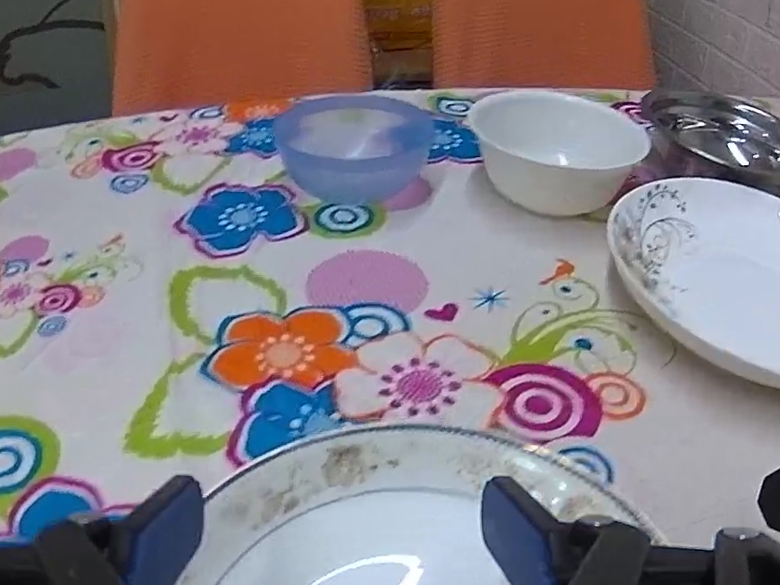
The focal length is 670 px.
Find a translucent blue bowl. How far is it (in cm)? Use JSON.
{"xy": [345, 170], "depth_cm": 36.7}
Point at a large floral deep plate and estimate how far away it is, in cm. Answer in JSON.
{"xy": [747, 279], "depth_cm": 35.4}
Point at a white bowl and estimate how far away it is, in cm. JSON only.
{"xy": [598, 146], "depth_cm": 42.5}
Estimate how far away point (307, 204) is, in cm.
41.1
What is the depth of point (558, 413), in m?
0.282
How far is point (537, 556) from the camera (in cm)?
11.3
